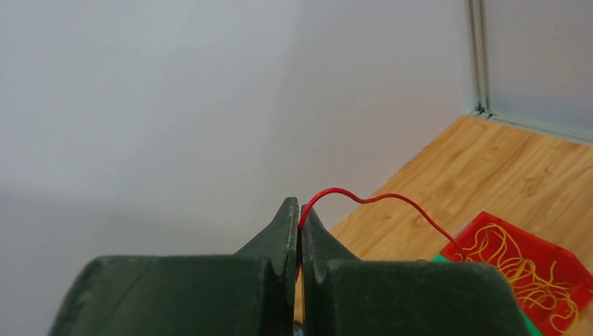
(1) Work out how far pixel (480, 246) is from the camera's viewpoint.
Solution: Depth: 21.0 in.
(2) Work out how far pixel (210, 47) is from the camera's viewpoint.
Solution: Depth: 18.8 in.
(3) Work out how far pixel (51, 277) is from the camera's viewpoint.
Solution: Depth: 19.2 in.
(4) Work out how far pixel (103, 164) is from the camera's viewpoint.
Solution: Depth: 18.3 in.
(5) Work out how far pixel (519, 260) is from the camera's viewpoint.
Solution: Depth: 19.4 in.
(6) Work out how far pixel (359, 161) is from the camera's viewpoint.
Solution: Depth: 29.0 in.
